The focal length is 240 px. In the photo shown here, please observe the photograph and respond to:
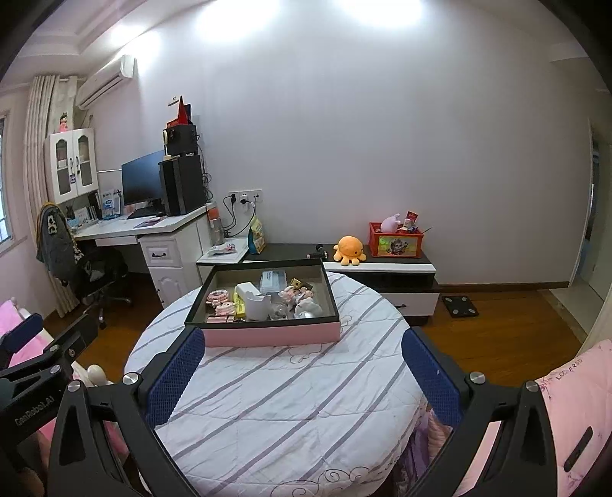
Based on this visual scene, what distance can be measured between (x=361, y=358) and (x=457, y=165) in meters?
1.572

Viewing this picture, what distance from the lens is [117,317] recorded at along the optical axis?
1.487 metres

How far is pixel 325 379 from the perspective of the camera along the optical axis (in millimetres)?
331

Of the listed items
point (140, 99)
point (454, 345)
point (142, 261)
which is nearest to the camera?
point (454, 345)

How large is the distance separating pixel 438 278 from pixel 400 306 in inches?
22.68

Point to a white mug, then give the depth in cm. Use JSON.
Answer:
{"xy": [257, 305], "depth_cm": 44.5}

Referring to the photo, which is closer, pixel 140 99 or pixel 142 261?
pixel 140 99

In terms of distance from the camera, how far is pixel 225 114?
132.6 centimetres

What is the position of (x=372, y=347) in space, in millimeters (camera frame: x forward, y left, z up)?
(385, -125, -151)

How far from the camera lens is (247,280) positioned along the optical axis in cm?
59.6

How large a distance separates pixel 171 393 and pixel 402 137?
1.628 meters

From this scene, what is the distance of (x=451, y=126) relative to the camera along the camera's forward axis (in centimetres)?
116.1

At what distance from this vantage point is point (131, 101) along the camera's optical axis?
1281 mm

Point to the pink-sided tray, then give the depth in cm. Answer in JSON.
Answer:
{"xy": [272, 332], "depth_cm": 38.8}

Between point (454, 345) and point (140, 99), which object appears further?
point (140, 99)

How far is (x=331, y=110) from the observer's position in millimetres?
1257

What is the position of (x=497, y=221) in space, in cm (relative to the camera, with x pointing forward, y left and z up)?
(136.5, -154.9, 32.0)

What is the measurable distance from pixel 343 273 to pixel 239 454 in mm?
1148

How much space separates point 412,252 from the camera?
4.475ft
